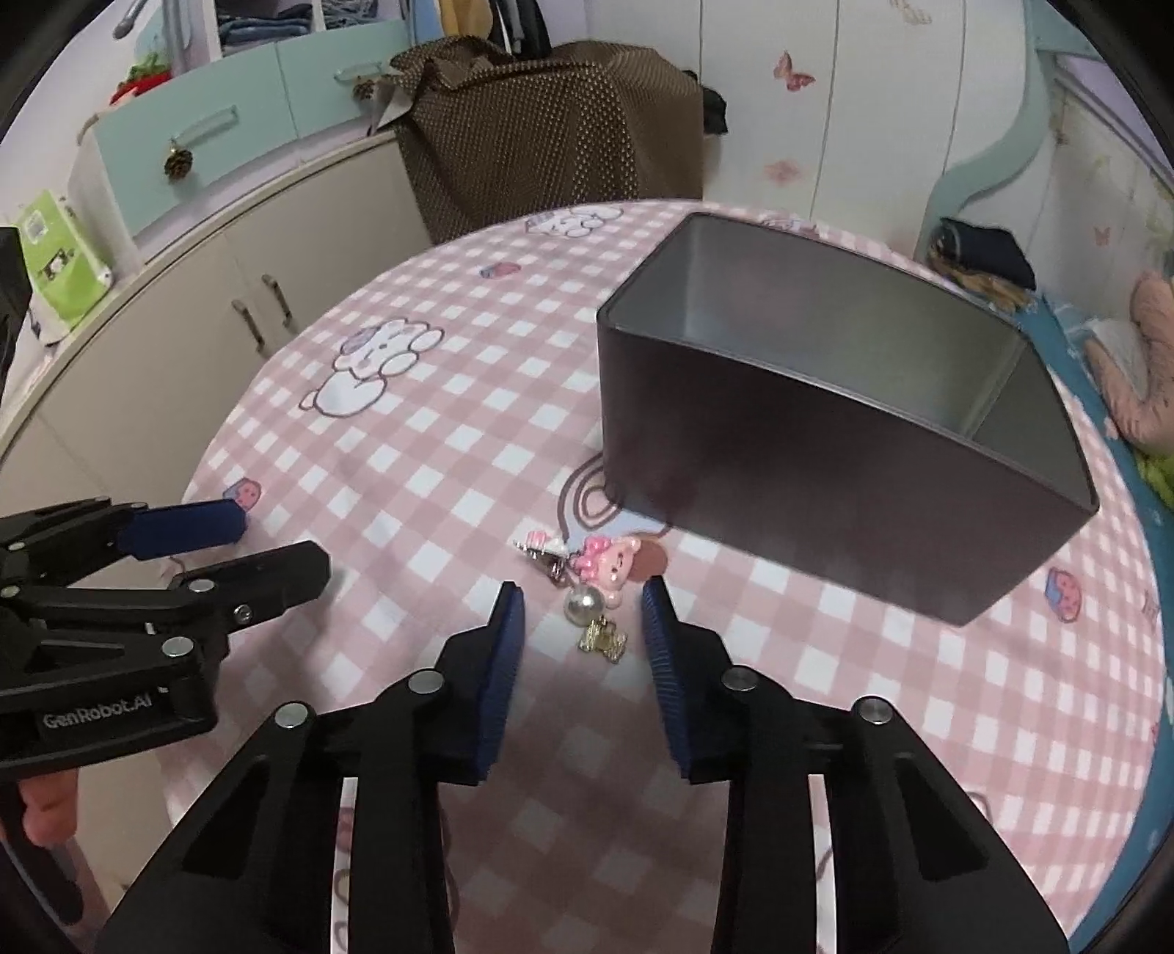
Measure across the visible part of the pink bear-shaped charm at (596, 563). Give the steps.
Physical size ≈ 1.7 cm
Edges: (576, 556), (629, 575)
Size in pixels = √((629 - 576)² + (575 - 556)²) = 56 px
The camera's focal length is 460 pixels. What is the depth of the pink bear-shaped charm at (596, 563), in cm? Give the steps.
Depth = focal length × physical size / size in pixels = 460 × 1.7 / 56 = 14.0 cm
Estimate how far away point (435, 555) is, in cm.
14.4
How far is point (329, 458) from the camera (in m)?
0.176
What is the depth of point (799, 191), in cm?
109.9
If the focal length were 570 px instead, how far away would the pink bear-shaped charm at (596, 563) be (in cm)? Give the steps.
Depth = focal length × physical size / size in pixels = 570 × 1.7 / 56 = 17.3 cm
